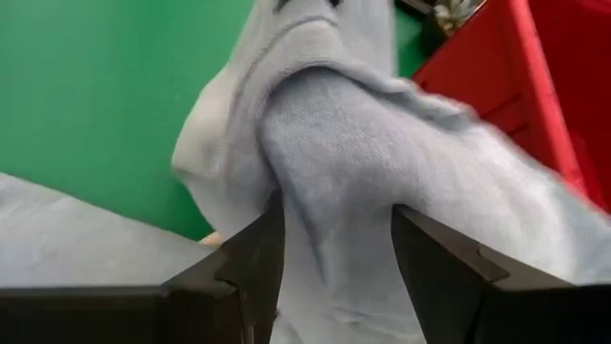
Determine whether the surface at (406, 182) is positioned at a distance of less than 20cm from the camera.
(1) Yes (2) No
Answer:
1
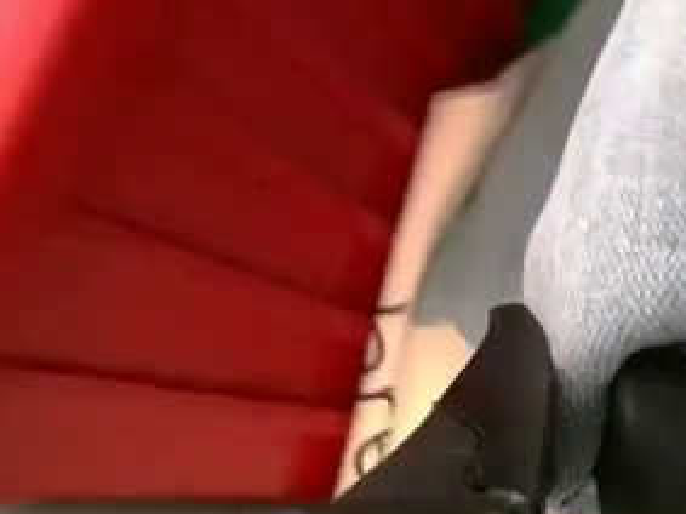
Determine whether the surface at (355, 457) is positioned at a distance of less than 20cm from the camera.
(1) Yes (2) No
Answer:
2
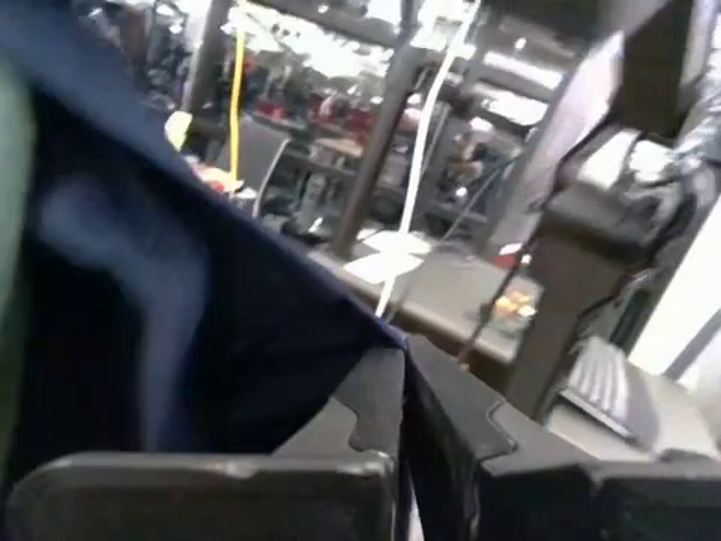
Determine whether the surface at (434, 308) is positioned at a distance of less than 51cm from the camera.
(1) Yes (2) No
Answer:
2
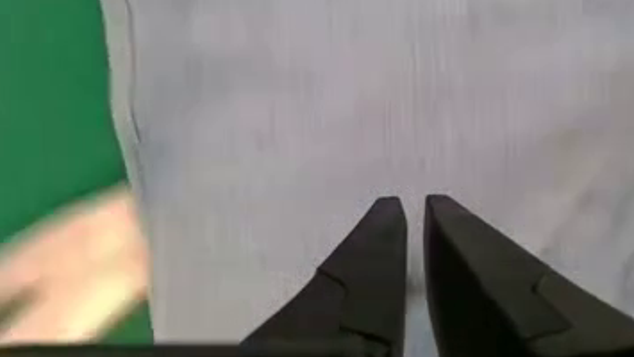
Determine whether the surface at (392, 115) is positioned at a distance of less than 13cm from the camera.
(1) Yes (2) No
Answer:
2
